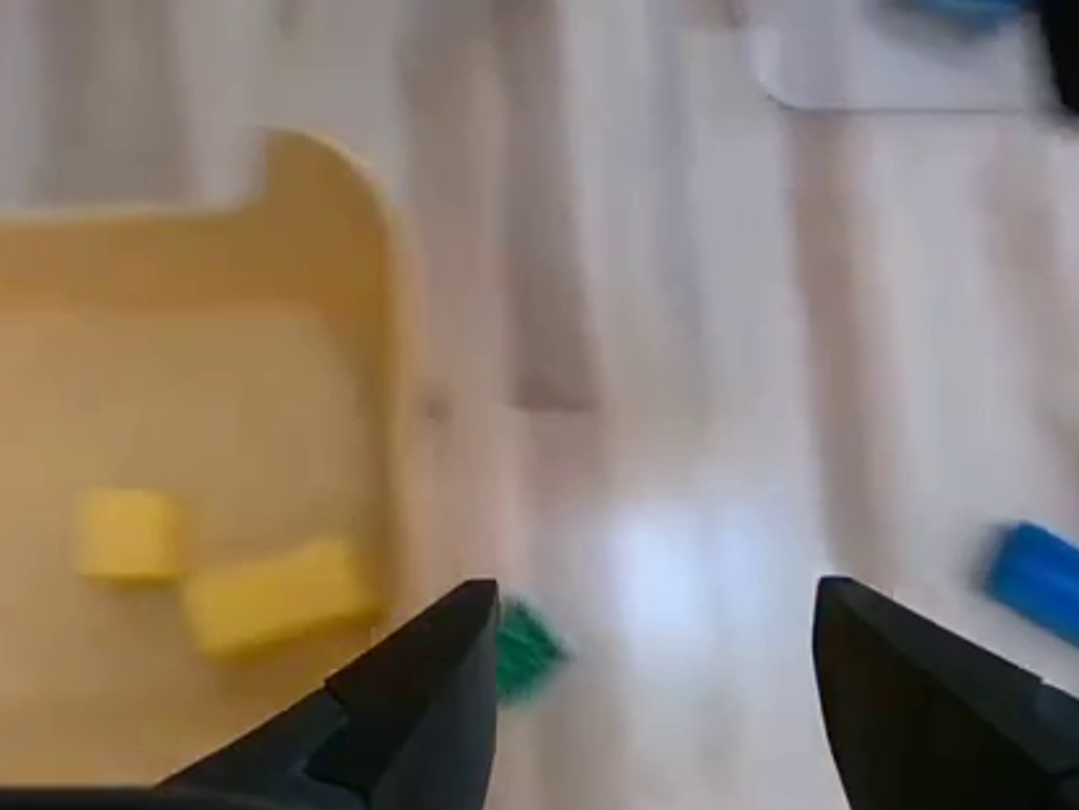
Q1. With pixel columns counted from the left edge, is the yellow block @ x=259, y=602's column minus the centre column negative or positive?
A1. negative

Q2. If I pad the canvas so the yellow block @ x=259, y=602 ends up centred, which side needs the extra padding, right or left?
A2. left

